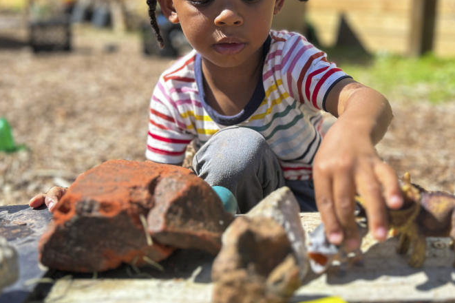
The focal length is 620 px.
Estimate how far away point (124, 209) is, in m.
0.496
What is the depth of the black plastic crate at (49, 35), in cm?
277.8
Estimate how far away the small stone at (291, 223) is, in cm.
49.3
